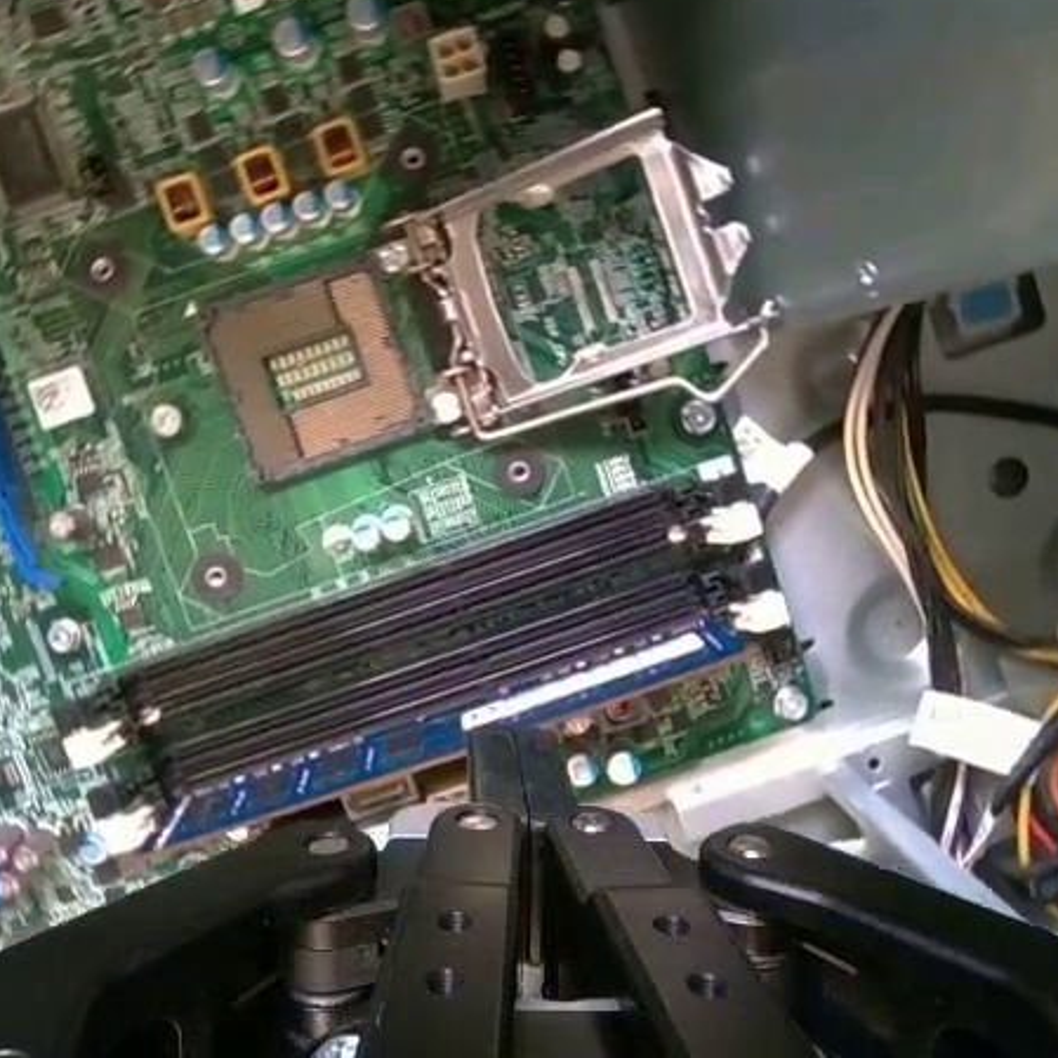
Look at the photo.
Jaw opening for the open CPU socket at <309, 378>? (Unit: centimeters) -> 3.9 cm
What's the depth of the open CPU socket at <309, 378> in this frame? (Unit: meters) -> 0.214 m
